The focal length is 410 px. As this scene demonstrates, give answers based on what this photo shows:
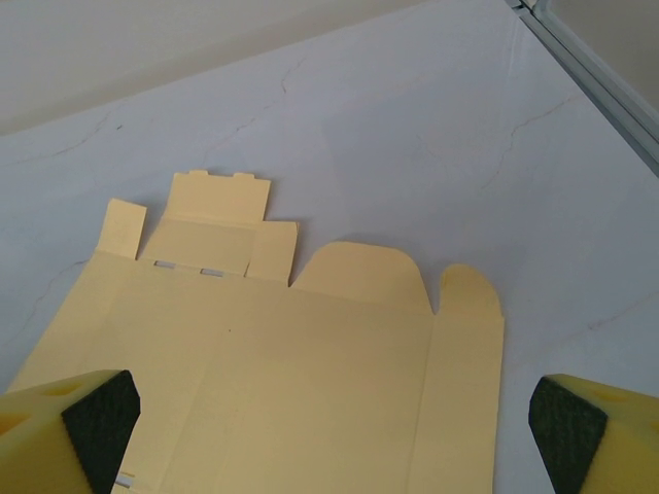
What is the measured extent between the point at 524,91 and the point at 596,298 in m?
0.192

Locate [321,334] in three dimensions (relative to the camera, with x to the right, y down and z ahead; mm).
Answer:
(-4, 58, 266)

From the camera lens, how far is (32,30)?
16.03 inches

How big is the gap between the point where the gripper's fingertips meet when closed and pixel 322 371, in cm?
16.6

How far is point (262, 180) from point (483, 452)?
245mm

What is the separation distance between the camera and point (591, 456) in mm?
74

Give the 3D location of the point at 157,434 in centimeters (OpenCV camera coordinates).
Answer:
(-10.8, 11.9, 25.5)

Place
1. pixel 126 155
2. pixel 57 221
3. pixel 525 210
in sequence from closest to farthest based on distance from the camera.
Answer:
pixel 525 210 → pixel 57 221 → pixel 126 155

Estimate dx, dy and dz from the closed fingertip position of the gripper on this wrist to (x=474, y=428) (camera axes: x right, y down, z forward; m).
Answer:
(0.079, 0.065, 0.125)

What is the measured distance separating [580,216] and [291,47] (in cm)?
34.2

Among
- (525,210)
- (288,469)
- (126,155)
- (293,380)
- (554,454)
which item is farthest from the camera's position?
(126,155)

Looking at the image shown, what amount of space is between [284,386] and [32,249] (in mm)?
286

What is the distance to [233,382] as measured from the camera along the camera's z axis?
262 millimetres

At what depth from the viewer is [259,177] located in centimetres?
35.5

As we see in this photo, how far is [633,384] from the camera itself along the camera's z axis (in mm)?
213

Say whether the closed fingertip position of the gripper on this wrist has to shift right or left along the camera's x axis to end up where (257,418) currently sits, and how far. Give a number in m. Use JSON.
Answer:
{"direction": "left", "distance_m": 0.044}

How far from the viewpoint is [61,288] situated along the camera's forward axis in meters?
0.338

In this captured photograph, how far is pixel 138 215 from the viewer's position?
0.335 m

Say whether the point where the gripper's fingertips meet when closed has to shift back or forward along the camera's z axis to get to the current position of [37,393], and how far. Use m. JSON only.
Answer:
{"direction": "back", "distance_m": 0.017}

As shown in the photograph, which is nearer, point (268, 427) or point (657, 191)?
point (268, 427)

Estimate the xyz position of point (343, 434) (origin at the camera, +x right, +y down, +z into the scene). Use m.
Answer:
(0.009, 0.108, 0.232)

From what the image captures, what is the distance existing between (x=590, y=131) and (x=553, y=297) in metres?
0.147

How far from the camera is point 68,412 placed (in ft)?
0.235

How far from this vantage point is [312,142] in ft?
1.194

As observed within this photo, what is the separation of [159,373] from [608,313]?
28.7 cm

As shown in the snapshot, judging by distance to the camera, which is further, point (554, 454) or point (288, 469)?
point (288, 469)

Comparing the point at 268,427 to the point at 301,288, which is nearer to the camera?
the point at 268,427
